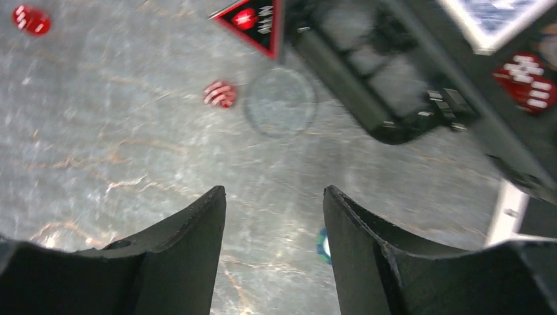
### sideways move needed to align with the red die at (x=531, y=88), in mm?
About 159 mm to the right, I think.

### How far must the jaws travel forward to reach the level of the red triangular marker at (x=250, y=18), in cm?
Approximately 14.7 cm.

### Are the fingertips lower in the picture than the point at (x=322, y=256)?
No.

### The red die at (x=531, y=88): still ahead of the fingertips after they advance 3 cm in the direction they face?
yes

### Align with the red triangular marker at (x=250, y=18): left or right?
Left, I think.

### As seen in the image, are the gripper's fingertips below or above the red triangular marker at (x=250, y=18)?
In the image, the gripper's fingertips are below the red triangular marker at (x=250, y=18).

